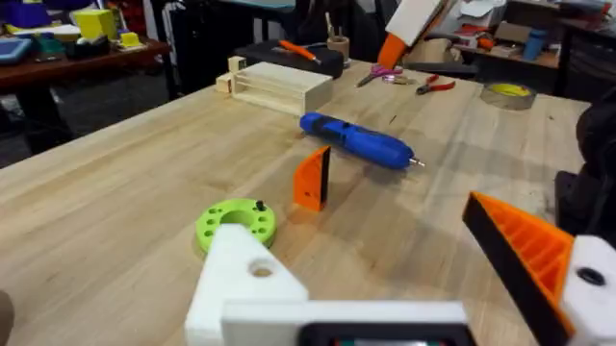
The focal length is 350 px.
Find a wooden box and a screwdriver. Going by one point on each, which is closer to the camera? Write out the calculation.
Wooden box: pixel (279, 86), depth ≈ 69.5 cm
Screwdriver: pixel (358, 140), depth ≈ 53.5 cm
Depths: 53.5 < 69.5
Answer: screwdriver
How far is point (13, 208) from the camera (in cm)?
43.4
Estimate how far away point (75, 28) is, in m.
1.50
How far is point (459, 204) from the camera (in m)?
0.47
